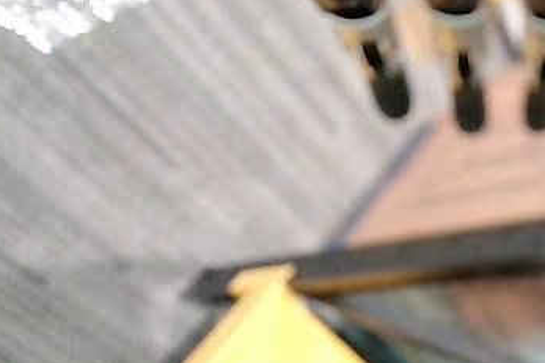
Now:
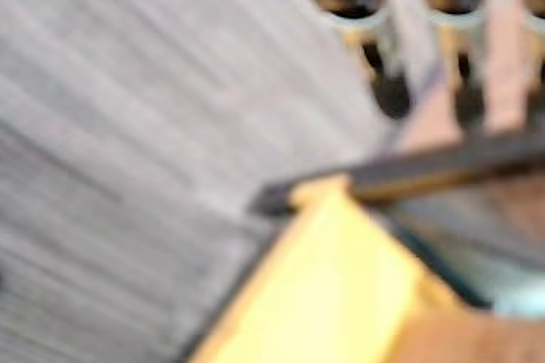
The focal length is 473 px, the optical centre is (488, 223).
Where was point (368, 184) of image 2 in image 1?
[313, 278]
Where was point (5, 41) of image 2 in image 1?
out of view
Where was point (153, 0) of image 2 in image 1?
[115, 81]
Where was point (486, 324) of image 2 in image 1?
out of view
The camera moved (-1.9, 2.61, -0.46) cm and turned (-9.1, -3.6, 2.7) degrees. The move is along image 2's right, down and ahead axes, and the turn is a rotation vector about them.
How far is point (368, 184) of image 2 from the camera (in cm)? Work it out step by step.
In image 1: (313, 278)
Lens distortion: small
With the camera's turn undone = (313, 278) rotated by (9.1, 3.6, -2.7) degrees = (348, 210)
Parallax in y = 210 − 184 = 26 px
Pixels from centre = 210 − 223 = -13 px
Depth = (focal length × move down − pixels from centre × move ahead) / parallax = (473 × 2.61 − (-13) × (-0.46)) / 26 = (1234.53 − 5.98) / 26 = 1228.55 / 26 = 47.3 cm
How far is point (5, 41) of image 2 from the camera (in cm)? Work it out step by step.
In image 1: out of view, so can't triangulate
Estimated depth ≈ 44.0 cm
